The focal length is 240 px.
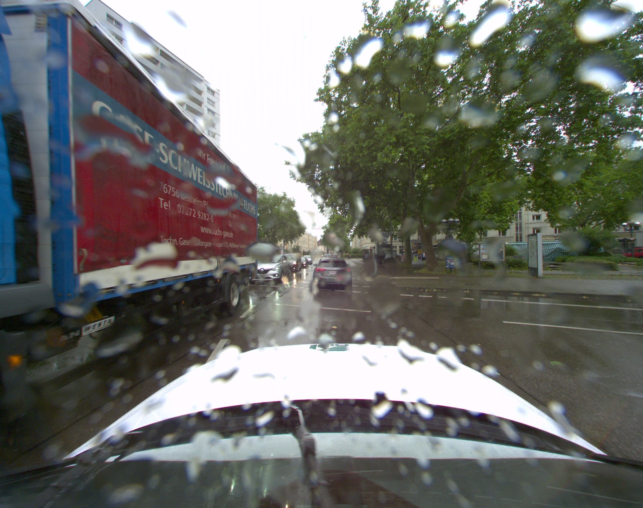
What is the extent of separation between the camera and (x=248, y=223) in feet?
24.5

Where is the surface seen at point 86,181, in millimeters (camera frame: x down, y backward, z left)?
(-660, -2277, 2266)

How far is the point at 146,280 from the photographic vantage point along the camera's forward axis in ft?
9.76

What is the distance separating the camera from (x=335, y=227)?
1619 inches

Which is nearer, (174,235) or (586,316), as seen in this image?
(174,235)

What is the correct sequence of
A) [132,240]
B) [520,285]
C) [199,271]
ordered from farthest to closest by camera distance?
[520,285] > [199,271] > [132,240]

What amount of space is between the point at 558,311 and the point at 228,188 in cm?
931

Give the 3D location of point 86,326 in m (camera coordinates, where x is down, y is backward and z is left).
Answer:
(0.73, -2.40, 2.39)

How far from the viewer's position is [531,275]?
1347 cm

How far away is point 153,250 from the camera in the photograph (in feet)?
10.1

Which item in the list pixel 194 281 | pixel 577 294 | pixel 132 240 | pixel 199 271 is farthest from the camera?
pixel 577 294

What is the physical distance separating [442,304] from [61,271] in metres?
8.20

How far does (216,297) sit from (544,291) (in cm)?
1173

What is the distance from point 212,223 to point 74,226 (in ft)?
8.47

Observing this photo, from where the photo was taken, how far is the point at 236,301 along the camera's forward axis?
6563 mm

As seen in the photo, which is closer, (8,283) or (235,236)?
(8,283)

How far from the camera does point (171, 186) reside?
11.6 feet

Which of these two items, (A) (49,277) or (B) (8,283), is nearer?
(B) (8,283)

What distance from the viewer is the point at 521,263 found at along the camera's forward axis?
709 inches

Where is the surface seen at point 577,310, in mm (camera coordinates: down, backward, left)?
(1601, -6788, -7095)

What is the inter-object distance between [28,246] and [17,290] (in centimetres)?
36

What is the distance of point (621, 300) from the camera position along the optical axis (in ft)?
27.7

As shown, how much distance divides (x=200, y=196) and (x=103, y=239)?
2.19 meters
